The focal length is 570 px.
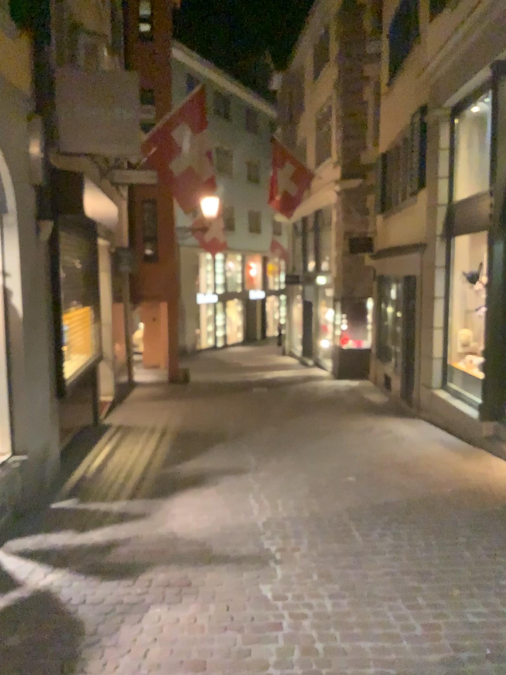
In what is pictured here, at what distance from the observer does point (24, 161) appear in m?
4.85

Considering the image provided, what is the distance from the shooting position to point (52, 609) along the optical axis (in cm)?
309

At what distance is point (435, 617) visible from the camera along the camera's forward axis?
9.94 feet

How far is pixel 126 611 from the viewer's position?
307cm

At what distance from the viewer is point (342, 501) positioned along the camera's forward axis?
4.88 m

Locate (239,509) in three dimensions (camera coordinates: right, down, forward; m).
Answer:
(-0.10, 1.47, 4.70)

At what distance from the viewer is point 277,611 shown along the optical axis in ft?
10.1

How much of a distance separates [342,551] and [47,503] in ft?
8.09

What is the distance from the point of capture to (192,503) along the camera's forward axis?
4801 millimetres

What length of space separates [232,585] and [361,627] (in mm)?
812

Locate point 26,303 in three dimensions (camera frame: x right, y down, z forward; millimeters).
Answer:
(-1910, -227, 4820)

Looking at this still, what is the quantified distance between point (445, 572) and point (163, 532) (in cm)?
196

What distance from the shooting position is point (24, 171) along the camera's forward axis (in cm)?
484

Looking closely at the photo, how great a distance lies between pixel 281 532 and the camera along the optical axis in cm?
420

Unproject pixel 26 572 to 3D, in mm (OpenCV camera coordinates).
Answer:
(-1389, 1490, 3506)
